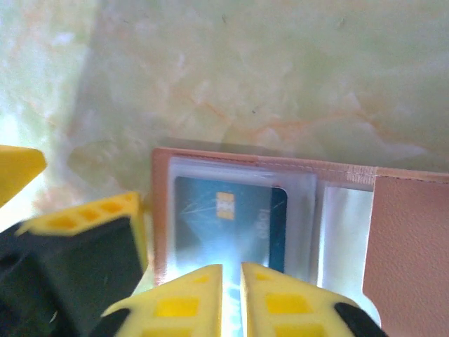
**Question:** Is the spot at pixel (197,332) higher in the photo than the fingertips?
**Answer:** No.

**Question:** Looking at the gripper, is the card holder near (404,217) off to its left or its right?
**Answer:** Right, I think.

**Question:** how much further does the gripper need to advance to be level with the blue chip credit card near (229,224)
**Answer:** Around 2.4 cm forward.

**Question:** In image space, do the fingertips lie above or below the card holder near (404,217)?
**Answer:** In the image, the fingertips are below the card holder near (404,217).

